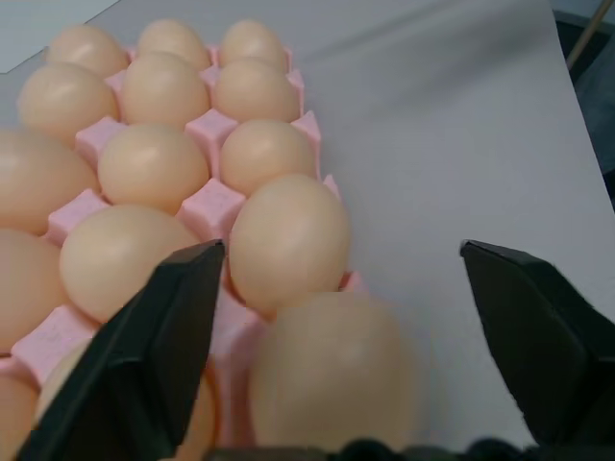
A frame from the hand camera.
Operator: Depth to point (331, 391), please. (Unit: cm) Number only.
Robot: 8.4
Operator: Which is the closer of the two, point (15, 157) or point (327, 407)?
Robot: point (327, 407)
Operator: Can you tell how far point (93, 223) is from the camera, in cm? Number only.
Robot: 10.7
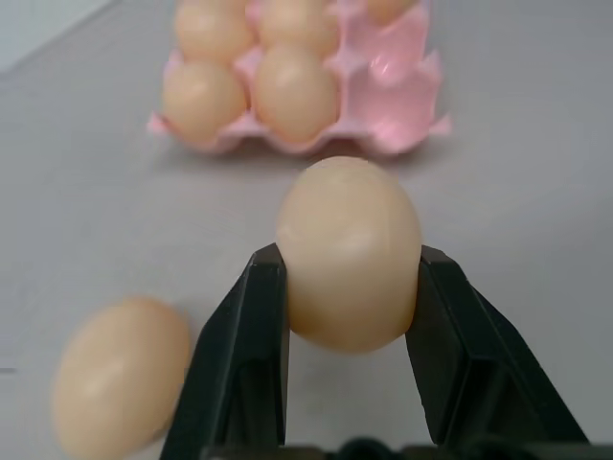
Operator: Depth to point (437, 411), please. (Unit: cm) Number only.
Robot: 7.1
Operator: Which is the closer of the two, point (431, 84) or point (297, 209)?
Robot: point (297, 209)
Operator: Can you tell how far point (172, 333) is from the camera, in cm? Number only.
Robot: 11.4
